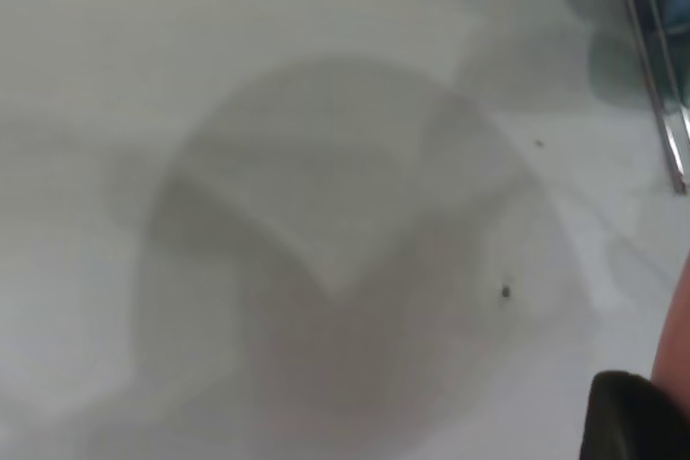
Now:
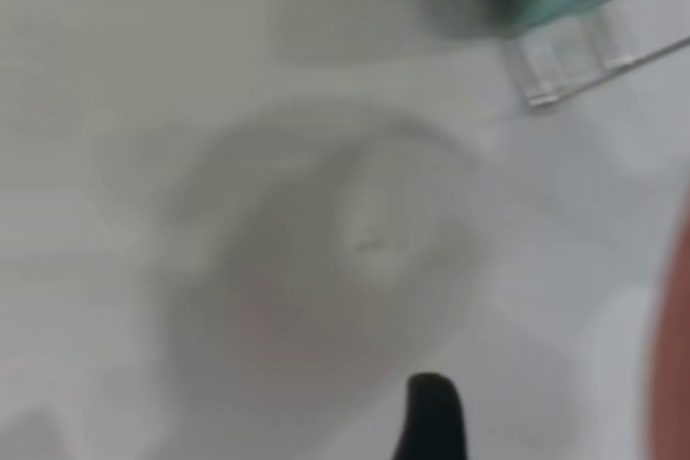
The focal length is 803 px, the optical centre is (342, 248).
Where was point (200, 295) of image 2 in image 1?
[349, 312]
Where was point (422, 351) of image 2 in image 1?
[538, 414]
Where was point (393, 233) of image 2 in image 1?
[529, 287]
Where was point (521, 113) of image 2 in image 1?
[659, 190]
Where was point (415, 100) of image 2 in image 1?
[567, 158]
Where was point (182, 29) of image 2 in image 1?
[375, 45]
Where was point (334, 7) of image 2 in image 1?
[510, 51]
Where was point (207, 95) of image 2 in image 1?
[386, 114]
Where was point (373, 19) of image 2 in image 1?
[542, 69]
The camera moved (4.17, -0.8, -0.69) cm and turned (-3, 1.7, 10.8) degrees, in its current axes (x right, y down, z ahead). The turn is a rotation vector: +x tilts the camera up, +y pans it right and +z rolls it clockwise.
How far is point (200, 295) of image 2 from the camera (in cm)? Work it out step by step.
Match in image 1: (349, 312)
Lens distortion: small
Corrected for the turn = (349, 312) rotated by (3, -1.7, -10.8) degrees = (333, 270)
Shift in x = 333 − 200 = 133 px
Pixels from centre = 333 − 342 = -9 px
Depth = (focal length × move right − pixels from centre × move ahead) / shift = (803 × 4.17 − (-9) × (-0.69)) / 133 = (3348.51 − 6.21) / 133 = 3342.3 / 133 = 25.1 cm
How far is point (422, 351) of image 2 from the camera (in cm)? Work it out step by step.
Match in image 1: (538, 414)
Lens distortion: small
Corrected for the turn = (538, 414) rotated by (3, -1.7, -10.8) degrees = (535, 333)
Shift in x = 535 − 422 = 113 px
Pixels from centre = 535 − 342 = 193 px
Depth = (focal length × move right − pixels from centre × move ahead) / shift = (803 × 4.17 − 193 × (-0.69)) / 113 = (3348.51 − (-133.17)) / 113 = 3481.68 / 113 = 30.8 cm
